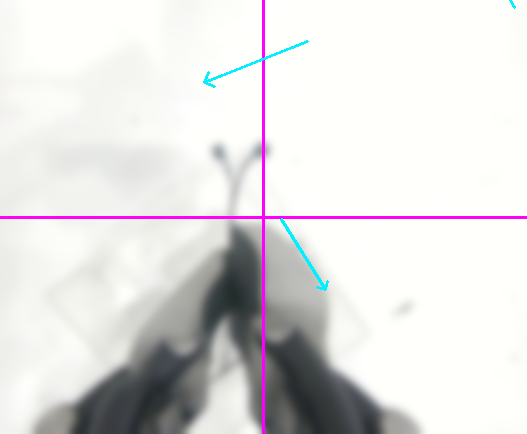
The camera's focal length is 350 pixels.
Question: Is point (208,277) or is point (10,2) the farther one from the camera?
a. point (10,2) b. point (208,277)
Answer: a. point (10,2)

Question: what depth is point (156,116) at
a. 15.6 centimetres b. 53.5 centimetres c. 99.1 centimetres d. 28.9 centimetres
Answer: a. 15.6 centimetres

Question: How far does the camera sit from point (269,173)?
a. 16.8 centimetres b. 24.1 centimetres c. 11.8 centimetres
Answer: a. 16.8 centimetres

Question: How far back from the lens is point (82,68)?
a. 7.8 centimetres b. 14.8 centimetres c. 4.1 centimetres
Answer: b. 14.8 centimetres

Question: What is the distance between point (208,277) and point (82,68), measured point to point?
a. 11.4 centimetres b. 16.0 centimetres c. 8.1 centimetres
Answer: a. 11.4 centimetres

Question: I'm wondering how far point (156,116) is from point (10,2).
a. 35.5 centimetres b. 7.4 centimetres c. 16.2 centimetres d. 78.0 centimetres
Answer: b. 7.4 centimetres

